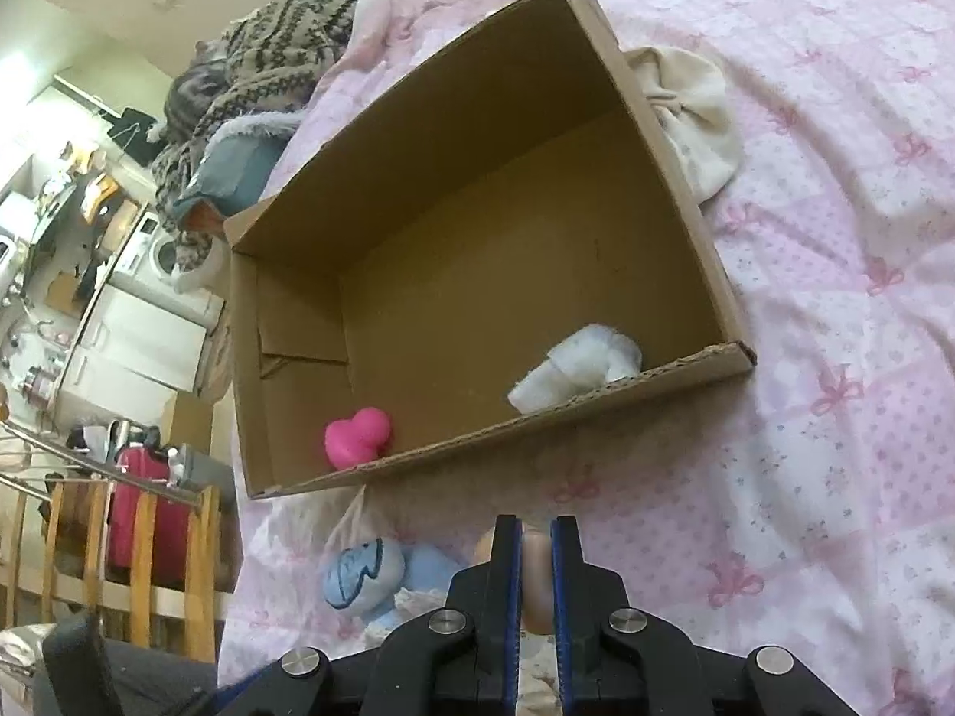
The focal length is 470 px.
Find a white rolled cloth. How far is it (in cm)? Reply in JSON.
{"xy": [579, 368], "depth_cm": 22.3}
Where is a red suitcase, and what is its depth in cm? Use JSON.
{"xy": [171, 528], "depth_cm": 130.8}
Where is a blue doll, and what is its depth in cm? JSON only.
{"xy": [369, 574], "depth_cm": 22.4}
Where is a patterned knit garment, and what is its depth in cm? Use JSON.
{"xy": [265, 58], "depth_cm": 60.5}
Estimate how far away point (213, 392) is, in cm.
204.6
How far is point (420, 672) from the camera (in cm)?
6.4
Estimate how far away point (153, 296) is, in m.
2.05
